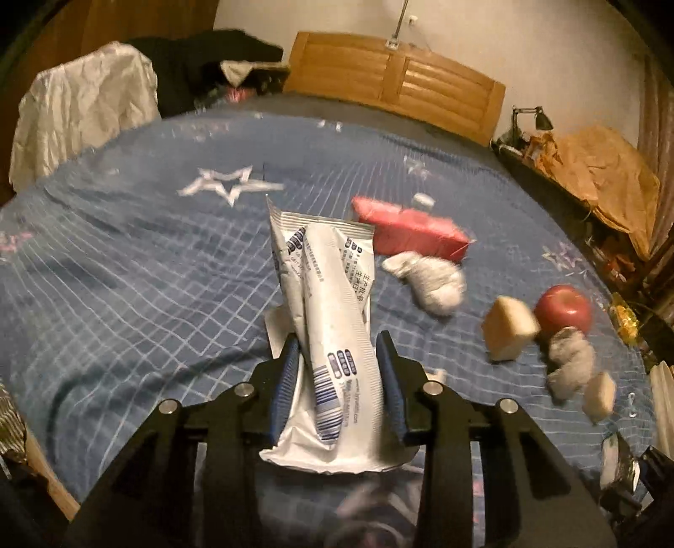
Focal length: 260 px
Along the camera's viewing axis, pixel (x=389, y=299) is 22 cm out.
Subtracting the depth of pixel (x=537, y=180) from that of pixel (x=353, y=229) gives -84 cm.
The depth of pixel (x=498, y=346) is 19 cm.
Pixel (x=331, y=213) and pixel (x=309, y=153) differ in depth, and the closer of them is pixel (x=331, y=213).
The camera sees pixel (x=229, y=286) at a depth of 19 cm.
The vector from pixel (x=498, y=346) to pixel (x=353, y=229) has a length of 16 cm.
